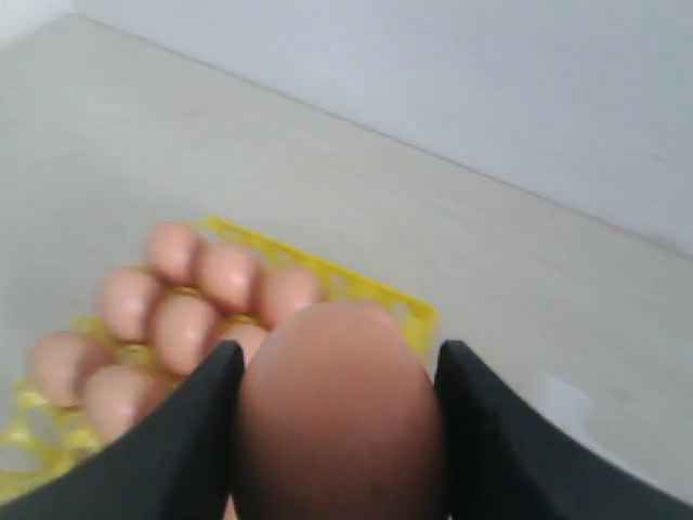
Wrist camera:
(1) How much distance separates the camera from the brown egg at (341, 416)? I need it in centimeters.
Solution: 8.9 centimeters
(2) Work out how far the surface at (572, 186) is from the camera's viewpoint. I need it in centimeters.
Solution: 40.9 centimeters
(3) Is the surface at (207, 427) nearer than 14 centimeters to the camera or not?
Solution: Yes
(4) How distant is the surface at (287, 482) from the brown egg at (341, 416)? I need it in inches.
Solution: 0.5 inches
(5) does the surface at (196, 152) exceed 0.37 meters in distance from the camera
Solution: Yes
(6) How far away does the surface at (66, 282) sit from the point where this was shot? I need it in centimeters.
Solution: 44.6 centimeters
